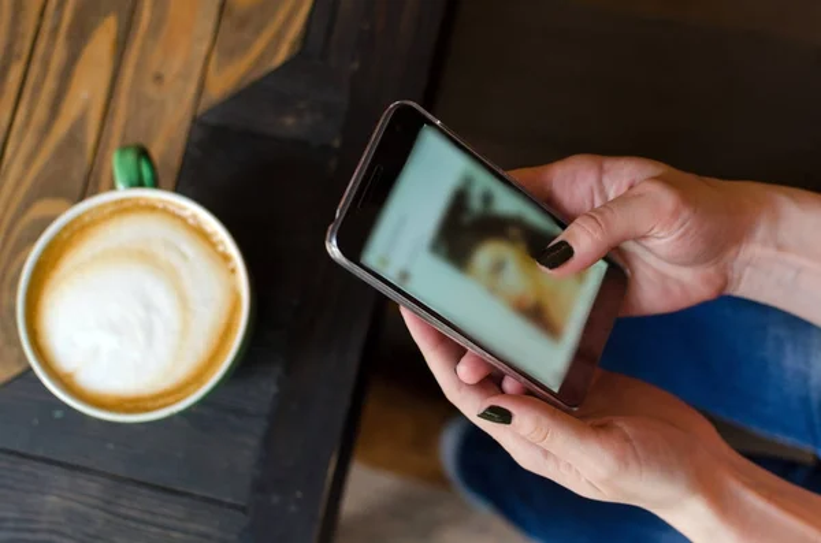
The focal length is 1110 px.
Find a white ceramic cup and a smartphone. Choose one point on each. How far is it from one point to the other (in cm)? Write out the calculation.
White ceramic cup: pixel (85, 208), depth: about 45.8 cm
Smartphone: pixel (471, 257), depth: about 47.1 cm
Offset in the image plane: about 16.2 cm
Depth offset = 47.1 - 45.8 = 1.3 cm
Distance = sqrt(offset in the image plane^2 + depth offset^2) = sqrt(16.2^2 + 1.3^2) = 16.3 cm
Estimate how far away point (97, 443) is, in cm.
48.1
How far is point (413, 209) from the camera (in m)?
0.458
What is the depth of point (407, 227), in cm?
45.6
